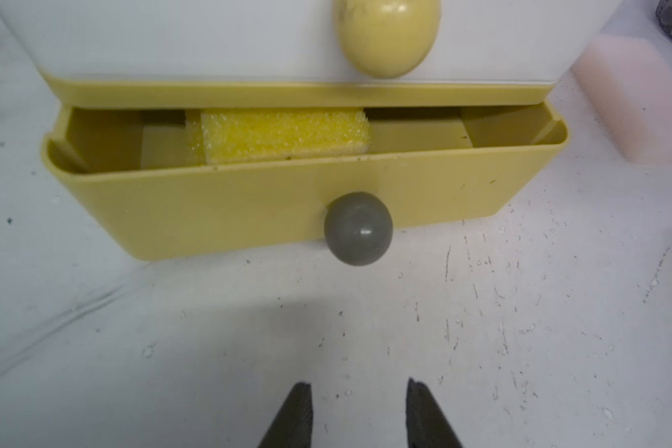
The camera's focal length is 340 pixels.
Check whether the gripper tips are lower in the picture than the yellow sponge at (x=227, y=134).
yes
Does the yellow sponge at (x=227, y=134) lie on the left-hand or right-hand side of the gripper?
left
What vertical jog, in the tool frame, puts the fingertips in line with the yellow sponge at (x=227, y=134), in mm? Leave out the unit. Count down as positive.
-54
